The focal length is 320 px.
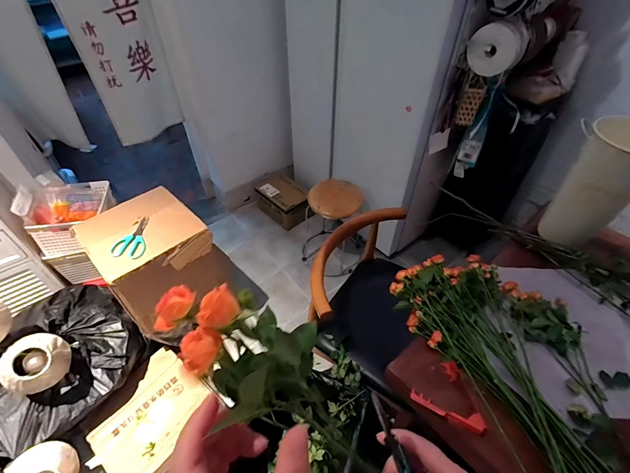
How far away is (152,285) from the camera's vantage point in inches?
42.78

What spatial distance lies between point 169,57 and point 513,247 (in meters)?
1.800

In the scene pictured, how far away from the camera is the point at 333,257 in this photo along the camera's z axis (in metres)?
1.873

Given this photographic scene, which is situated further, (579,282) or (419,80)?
(419,80)

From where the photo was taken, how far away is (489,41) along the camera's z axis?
1120 millimetres

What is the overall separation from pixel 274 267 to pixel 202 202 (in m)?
0.746

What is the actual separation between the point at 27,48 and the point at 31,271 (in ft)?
2.945

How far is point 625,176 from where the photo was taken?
0.783 m

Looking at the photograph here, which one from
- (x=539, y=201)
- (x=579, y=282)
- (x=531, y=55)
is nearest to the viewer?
(x=579, y=282)

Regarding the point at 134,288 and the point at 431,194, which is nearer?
the point at 134,288

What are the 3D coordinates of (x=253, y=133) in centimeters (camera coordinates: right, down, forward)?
(-38.3, -64.6, 201.7)

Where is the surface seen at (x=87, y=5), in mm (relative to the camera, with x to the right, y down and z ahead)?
(-924, -939, 1307)

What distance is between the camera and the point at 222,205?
2176 millimetres

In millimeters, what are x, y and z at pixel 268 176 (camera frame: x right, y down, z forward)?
(-320, -411, 2209)

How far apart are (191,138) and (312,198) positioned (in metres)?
0.949

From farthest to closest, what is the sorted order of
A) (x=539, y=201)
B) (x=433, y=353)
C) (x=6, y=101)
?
(x=539, y=201)
(x=6, y=101)
(x=433, y=353)

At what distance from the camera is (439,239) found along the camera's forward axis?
1918 mm

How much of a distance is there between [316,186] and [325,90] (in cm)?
50.2

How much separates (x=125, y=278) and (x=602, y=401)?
1.277 m

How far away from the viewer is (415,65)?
1242mm

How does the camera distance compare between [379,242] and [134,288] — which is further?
[379,242]

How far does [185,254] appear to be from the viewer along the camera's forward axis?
1.129 m

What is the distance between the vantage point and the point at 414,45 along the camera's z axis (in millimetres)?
1203
